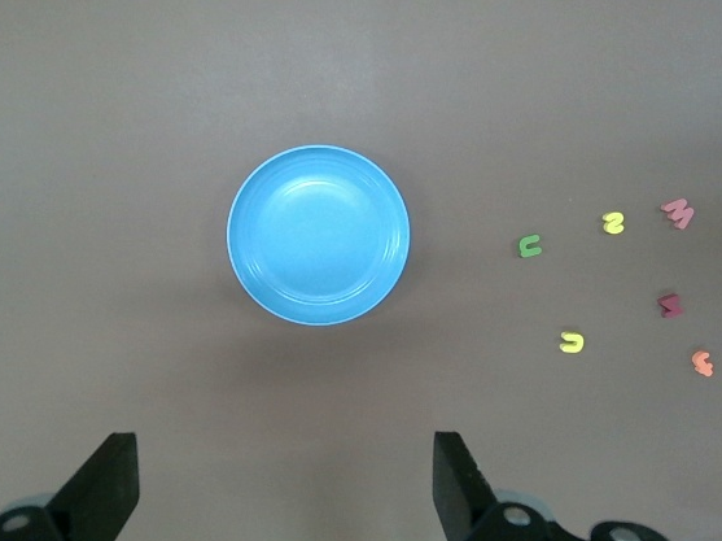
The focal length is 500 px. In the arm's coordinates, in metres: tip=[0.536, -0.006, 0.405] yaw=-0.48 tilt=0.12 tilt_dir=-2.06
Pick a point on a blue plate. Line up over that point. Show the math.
Blue plate: at (319, 225)
Spot straight below the gripper: (309, 234)
Error right in the picture: about 0.011 m
Error up in the picture: about 0.010 m
Picture right, in the arm's axes = (cos(yaw), sin(yaw)) = (cos(-0.48), sin(-0.48)) = (0.887, -0.462)
Picture up, in the arm's axes = (-sin(yaw), cos(yaw)) = (0.462, 0.887)
Move = error right * picture right + error up * picture up = 0.011 * (0.887, -0.462) + 0.010 * (0.462, 0.887) = (0.014, 0.004) m
New position = tip + move = (0.536, -0.006) + (0.014, 0.004) = (0.550, -0.002) m
Length of the move = sqrt(0.014^2 + 0.004^2) = 0.015 m
Lined up already (within 0.02 m)? 0.015 < 0.02, so yes
